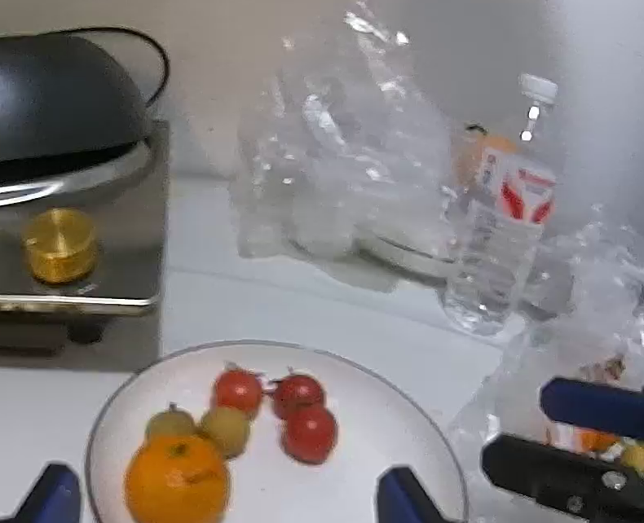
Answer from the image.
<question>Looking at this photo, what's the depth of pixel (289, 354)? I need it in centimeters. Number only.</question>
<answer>28.7</answer>
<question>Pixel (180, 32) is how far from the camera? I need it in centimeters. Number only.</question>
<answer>58.2</answer>
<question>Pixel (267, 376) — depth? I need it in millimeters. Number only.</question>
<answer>277</answer>
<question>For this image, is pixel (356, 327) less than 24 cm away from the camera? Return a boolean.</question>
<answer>False</answer>
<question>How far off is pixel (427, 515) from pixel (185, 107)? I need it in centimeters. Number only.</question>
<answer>62.8</answer>
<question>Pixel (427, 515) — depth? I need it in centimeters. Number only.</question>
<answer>9.0</answer>
